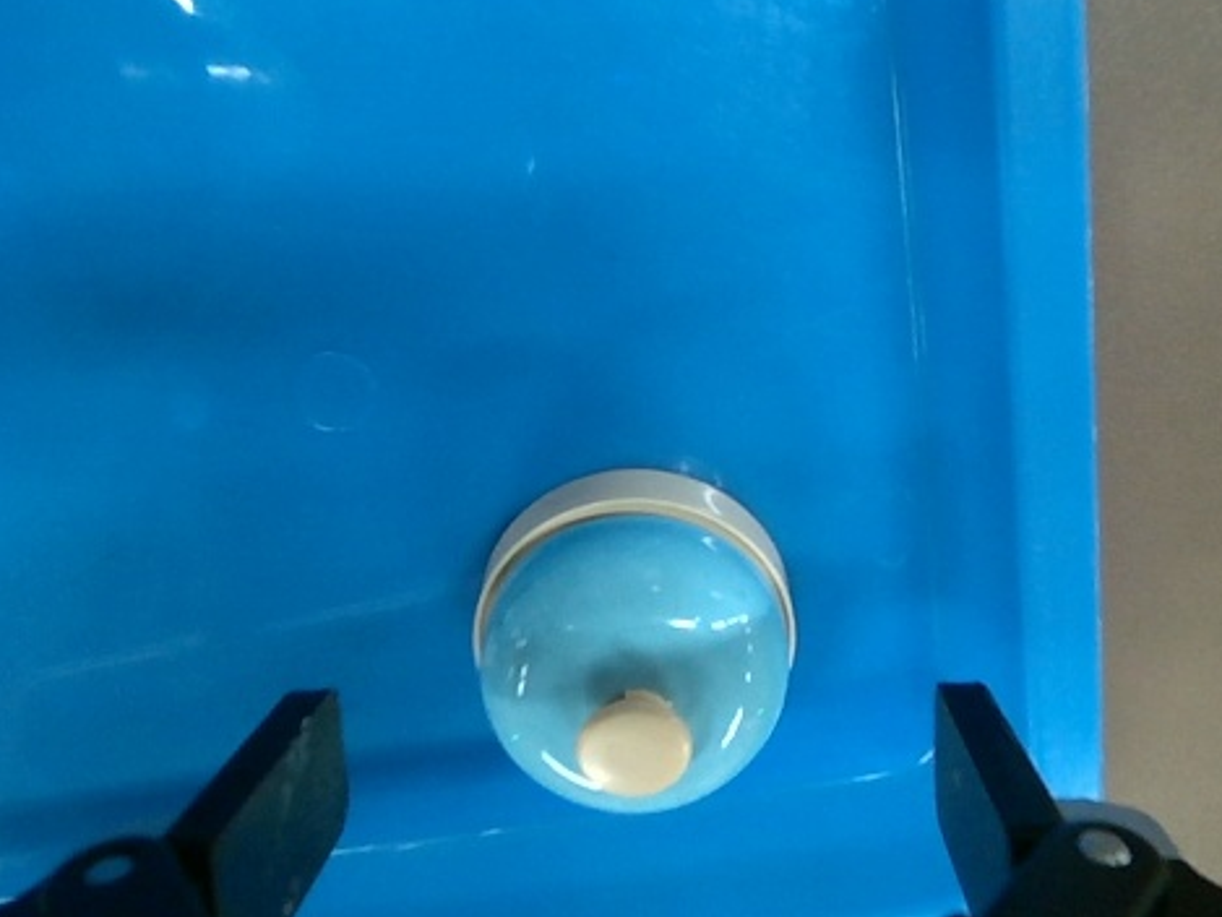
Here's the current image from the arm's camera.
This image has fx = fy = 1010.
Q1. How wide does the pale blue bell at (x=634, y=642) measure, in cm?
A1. 6.0 cm

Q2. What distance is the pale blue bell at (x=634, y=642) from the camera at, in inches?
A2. 6.9 in

